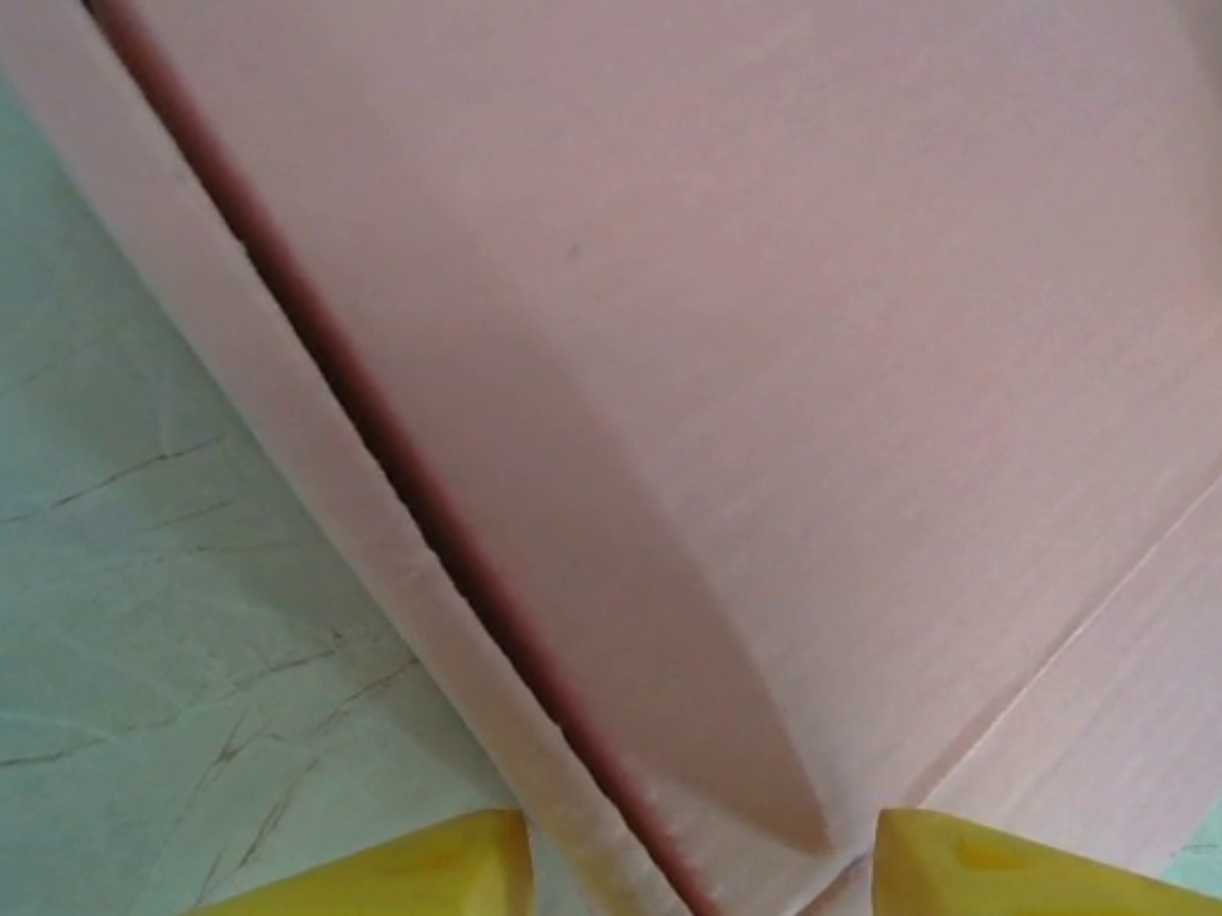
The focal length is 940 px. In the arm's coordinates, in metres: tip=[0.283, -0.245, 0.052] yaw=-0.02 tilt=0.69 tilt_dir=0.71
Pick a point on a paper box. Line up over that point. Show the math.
Paper box: at (793, 352)
Going straight down, the gripper lands at: (701, 861)
Error right in the picture ≈ 0.006 m
Error up in the picture ≈ 0.050 m
Picture right, in the arm's axes = (cos(yaw), sin(yaw)) = (cos(-0.02), sin(-0.02)) = (1.000, -0.020)
Picture up, in the arm's axes = (-sin(yaw), cos(yaw)) = (0.020, 1.000)
Move = error right * picture right + error up * picture up = 0.006 * (1.000, -0.020) + 0.050 * (0.020, 1.000) = (0.007, 0.050) m
Goal = tip + move = (0.283, -0.245) + (0.007, 0.050) = (0.290, -0.195) m
Distance to move = sqrt(0.007^2 + 0.050^2) = 0.050 m
Lined up before moving (within 0.02 m)? 0.050 >= 0.02, so no
